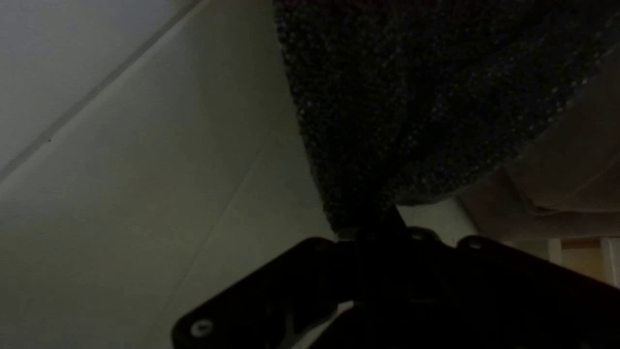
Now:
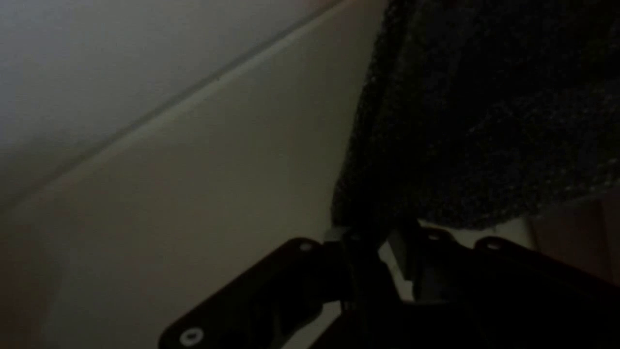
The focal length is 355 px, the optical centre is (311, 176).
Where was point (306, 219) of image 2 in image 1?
[211, 255]
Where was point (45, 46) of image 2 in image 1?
out of view
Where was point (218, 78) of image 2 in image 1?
[50, 142]
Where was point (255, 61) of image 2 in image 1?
[92, 111]
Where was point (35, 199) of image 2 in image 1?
out of view
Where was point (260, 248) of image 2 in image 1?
[166, 304]
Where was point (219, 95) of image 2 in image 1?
[58, 159]
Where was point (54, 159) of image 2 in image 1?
out of view
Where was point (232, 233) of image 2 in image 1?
[125, 301]
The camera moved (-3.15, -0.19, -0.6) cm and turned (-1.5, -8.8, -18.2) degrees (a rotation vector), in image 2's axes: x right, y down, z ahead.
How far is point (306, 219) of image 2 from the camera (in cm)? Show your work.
In image 1: (211, 255)
Lens distortion: small
Corrected for the turn = (211, 255) rotated by (1.5, 8.8, 18.2) degrees = (250, 218)
Disparity in x = 250 - 306 = -56 px
Pixels from centre = 250 - 311 = -61 px
Depth = (focal length * move right - pixels from centre * move ahead) / disparity = (355 * (-3.15) - (-61) * (-0.6)) / (-56) = (-1118.25 - 36.6) / (-56) = -1154.85 / (-56) = 20.6 cm
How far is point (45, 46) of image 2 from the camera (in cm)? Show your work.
In image 1: out of view, so can't triangulate
Depth ≈ 13.4 cm
